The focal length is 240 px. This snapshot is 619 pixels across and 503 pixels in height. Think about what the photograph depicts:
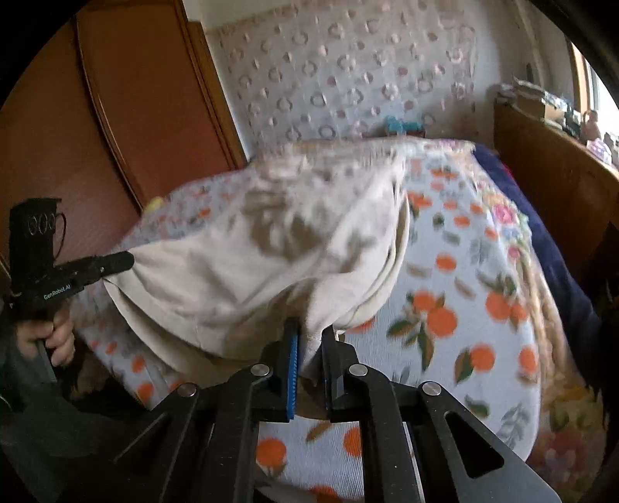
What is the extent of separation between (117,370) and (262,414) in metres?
0.239

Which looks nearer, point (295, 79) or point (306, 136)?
point (295, 79)

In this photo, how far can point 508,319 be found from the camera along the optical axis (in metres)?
0.136

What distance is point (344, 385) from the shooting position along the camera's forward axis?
7.8 centimetres

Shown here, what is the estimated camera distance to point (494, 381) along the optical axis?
109 mm

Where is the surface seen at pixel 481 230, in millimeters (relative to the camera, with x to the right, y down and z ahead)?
(187, -35, 210)

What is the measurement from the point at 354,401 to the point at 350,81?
2.110 m

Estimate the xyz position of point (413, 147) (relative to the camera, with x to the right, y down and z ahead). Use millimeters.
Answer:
(580, -642, 1135)

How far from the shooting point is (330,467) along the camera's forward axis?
103 mm

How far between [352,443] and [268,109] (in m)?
2.331

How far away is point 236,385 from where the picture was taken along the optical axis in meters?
0.071

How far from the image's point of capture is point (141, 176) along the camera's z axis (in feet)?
2.570

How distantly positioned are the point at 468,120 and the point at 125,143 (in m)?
2.272

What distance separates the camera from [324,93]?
163.8 cm

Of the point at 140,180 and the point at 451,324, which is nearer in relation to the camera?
the point at 451,324

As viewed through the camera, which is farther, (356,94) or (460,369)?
(356,94)

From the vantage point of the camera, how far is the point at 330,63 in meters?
1.430

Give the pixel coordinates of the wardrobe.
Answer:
(116,116)
